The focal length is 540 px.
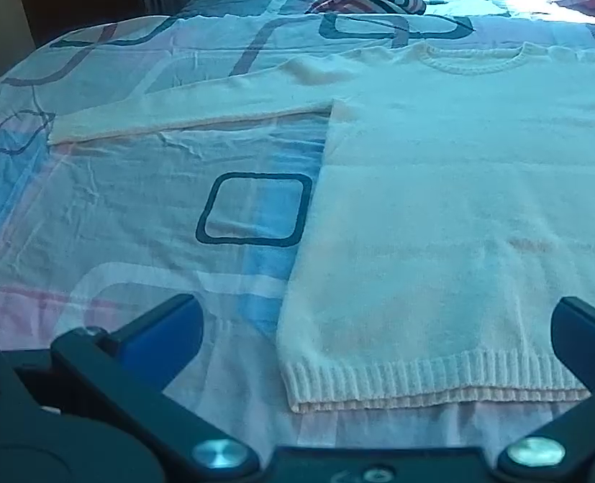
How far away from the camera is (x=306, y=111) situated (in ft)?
2.15

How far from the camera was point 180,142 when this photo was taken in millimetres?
637

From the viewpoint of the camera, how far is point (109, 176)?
60.0cm

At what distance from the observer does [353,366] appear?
1.232 ft

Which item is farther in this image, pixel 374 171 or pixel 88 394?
pixel 374 171

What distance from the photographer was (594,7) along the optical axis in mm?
1398

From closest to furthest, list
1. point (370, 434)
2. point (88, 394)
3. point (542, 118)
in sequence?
point (88, 394), point (370, 434), point (542, 118)

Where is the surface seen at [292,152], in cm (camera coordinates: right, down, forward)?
(-0.6, -9.9, 59.3)

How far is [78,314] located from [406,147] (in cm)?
37.6

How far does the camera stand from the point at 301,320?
414 mm

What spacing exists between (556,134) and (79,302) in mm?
526

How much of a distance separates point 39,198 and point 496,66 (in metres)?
0.62

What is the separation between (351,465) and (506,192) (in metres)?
0.47

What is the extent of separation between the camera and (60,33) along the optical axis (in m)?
2.64

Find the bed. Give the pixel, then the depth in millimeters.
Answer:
[33,203], 576 millimeters

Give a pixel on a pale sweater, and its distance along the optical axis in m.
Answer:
(485, 203), 0.482 m

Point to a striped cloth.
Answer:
(366, 3)

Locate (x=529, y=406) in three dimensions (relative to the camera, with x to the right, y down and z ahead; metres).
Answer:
(0.154, 0.118, 0.333)

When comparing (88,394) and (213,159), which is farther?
(213,159)

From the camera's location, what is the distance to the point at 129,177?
1.954 ft
